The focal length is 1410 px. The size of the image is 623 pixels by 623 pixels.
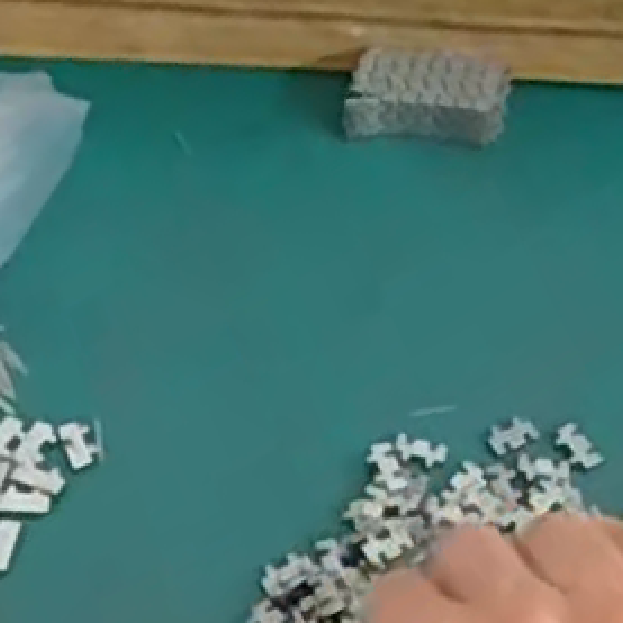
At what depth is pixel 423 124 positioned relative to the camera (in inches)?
22.80

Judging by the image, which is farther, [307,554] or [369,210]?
[369,210]

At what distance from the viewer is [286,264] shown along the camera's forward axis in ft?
1.803

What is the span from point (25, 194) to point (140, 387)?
0.290 ft

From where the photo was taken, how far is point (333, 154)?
57.6 cm

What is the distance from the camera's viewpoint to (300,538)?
477 mm

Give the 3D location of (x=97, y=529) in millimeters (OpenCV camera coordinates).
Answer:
(-72, 73, 479)

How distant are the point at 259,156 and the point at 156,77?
0.063 metres

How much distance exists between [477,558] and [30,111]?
0.290 meters

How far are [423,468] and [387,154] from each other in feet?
0.480

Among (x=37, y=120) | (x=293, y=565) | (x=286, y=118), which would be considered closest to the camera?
(x=293, y=565)

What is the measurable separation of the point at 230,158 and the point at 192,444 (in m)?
0.133

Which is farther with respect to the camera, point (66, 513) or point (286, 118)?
point (286, 118)

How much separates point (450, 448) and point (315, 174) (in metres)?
0.134

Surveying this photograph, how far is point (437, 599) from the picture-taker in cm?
30.2

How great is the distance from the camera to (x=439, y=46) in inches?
23.33

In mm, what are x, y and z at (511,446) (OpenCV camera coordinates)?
(71, 47, 501)

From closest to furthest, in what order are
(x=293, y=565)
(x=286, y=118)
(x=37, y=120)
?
(x=293, y=565)
(x=37, y=120)
(x=286, y=118)

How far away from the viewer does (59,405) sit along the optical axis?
50.6cm

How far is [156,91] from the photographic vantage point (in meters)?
0.594

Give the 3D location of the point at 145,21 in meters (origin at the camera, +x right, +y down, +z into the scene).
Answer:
(-0.071, -0.123, 0.594)

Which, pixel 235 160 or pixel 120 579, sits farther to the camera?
pixel 235 160

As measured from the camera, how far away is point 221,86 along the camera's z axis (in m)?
0.599
